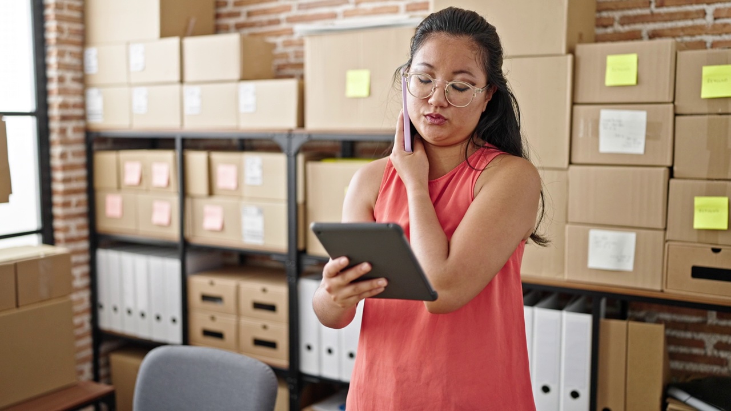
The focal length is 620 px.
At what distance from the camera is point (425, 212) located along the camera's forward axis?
1077mm

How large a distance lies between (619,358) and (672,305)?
0.87 feet

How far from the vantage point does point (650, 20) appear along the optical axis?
7.80 feet

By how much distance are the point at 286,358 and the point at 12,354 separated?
1.12 meters

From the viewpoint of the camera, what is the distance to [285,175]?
2.74 meters

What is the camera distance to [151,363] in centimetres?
172

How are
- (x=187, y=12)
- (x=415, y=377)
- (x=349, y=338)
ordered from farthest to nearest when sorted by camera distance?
(x=187, y=12)
(x=349, y=338)
(x=415, y=377)

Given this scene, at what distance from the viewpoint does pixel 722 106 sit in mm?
1924

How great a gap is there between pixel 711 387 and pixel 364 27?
184cm

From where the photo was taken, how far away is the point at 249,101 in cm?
279

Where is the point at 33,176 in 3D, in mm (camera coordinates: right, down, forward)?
(-1712, -149, 3219)

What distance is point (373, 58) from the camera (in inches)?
98.2

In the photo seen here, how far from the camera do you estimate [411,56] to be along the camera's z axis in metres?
1.19

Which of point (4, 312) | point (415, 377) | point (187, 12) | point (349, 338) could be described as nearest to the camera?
point (415, 377)

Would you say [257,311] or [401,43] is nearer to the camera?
[401,43]

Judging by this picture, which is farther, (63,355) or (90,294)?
(90,294)

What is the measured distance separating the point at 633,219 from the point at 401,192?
120 centimetres

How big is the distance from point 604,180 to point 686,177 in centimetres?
24

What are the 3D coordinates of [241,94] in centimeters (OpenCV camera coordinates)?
(-56, -50, 280)

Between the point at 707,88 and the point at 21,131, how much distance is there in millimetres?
3055

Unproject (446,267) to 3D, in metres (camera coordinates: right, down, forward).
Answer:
(0.13, 0.10, 1.02)

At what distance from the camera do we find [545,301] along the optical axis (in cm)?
236

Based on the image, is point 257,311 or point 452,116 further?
point 257,311
